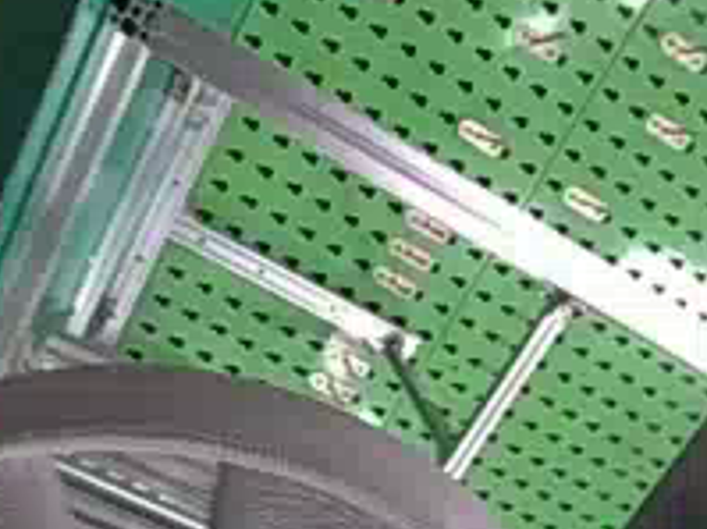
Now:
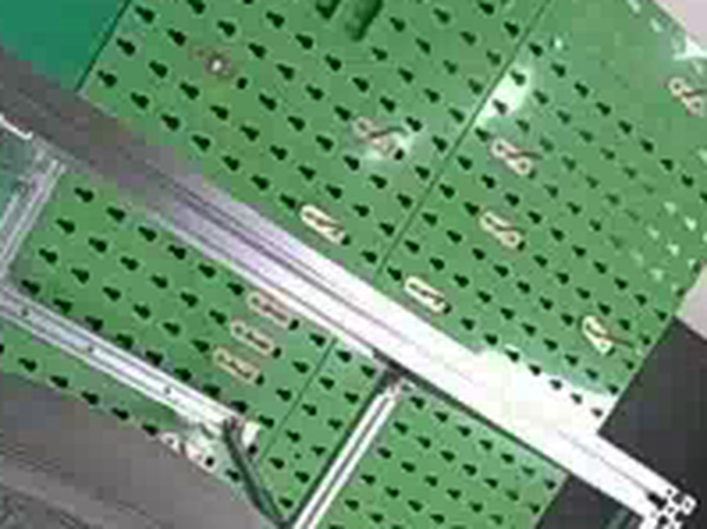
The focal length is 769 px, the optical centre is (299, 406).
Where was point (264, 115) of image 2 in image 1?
[422, 30]
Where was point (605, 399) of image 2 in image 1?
out of view
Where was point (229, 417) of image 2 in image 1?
[389, 331]
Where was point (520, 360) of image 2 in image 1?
[684, 267]
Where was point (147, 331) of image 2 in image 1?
[311, 252]
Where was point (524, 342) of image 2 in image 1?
[689, 249]
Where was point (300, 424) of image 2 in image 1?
[456, 336]
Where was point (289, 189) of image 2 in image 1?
[447, 105]
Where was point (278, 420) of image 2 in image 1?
[436, 333]
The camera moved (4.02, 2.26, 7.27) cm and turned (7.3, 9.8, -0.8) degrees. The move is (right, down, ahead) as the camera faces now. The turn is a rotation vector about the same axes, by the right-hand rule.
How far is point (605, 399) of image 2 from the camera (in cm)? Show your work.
Same point in image 1: out of view, so can't triangulate
Depth by eye ≈ 133.6 cm
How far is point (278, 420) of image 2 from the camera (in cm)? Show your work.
Same point in image 1: (436, 333)
Lens distortion: small
With the camera's turn undone = (436, 333) rotated by (-7.3, -9.8, 0.8) degrees = (303, 433)
Parallax in x = 303 - 278 = 25 px
Pixels from centre = 303 - 299 = 4 px
Depth = (focal length × move right - pixels from centre × move ahead) / parallax = (769 × 4.02 - 4 × 7.27) / 25 = (3091.38 - 29.08) / 25 = 3062.3 / 25 = 122.5 cm
